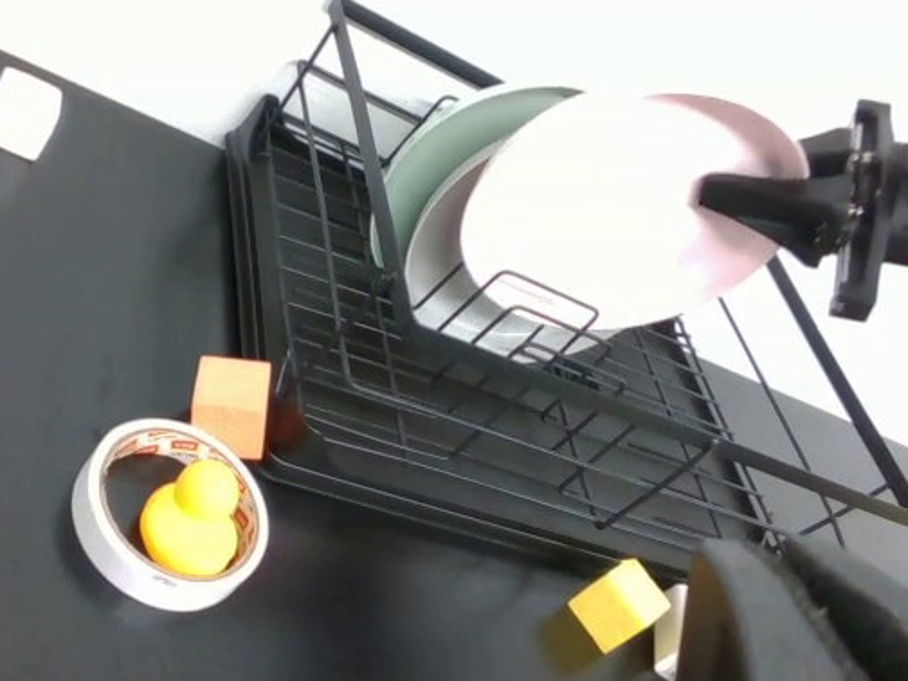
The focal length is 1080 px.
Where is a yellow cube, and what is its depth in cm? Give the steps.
Position in the image: (622, 604)
Opposite edges: (586, 629), (653, 581)
Size in the image = √((653 − 586)² + (629 − 581)²) = 82 px
Physical size ≈ 5.1 cm
Distance from the camera = focal length × physical size / size in the image = 1080 × 5.1 / 82 = 67.2 cm
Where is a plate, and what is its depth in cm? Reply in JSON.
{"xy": [582, 208], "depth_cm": 65.0}
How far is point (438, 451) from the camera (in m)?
0.67
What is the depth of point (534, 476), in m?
0.71
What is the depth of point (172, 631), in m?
0.49
